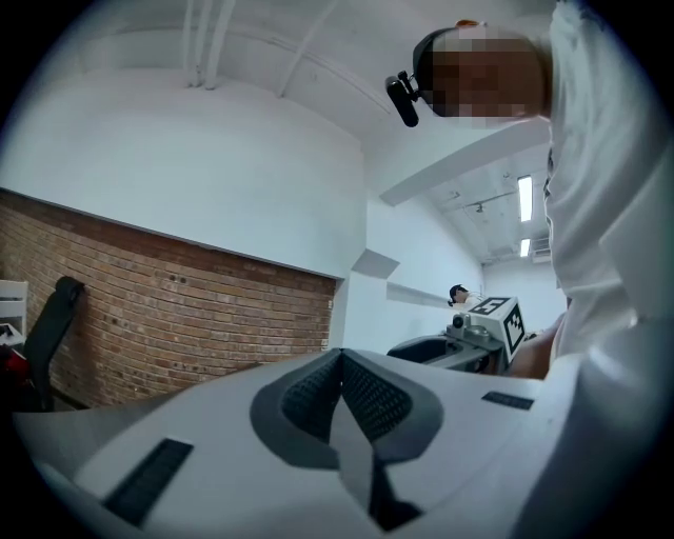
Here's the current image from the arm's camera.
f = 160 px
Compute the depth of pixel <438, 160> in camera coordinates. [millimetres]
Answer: around 783 millimetres
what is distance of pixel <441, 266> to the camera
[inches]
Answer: around 87.4 inches
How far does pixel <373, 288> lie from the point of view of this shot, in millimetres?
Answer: around 1264 millimetres
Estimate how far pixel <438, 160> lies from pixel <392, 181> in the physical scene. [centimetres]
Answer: around 39.2 centimetres
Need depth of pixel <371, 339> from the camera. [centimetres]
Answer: around 119.4 centimetres
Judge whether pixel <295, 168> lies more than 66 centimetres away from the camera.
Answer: yes
